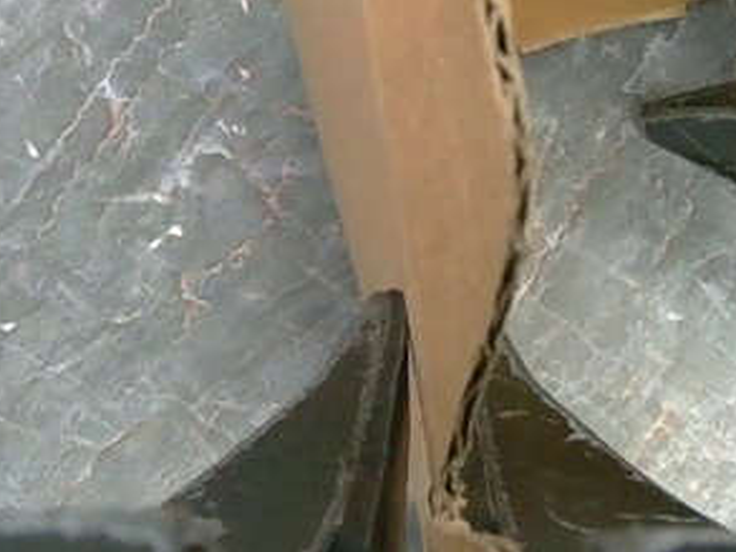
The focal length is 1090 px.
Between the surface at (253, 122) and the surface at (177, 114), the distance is 2.0 centimeters.
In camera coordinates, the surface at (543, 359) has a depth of 28.0 centimeters.
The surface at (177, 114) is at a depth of 29.0 centimeters.
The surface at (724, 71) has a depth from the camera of 29.4 centimeters.
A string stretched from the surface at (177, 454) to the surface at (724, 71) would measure 17.7 centimeters.
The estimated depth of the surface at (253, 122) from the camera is 28.9 centimeters.
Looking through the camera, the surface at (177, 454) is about 27.6 centimeters away.
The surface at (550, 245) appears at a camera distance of 28.5 centimeters.
